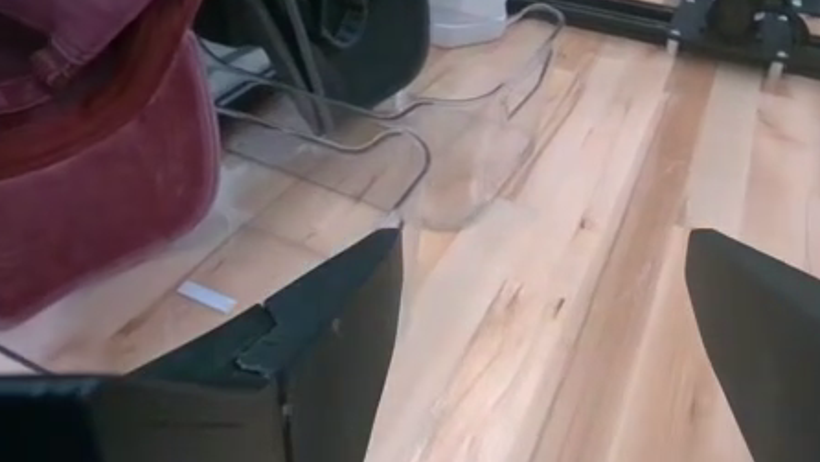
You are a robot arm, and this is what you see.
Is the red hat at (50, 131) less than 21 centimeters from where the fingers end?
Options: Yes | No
No
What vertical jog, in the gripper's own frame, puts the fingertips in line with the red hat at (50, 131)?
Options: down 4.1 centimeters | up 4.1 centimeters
down 4.1 centimeters
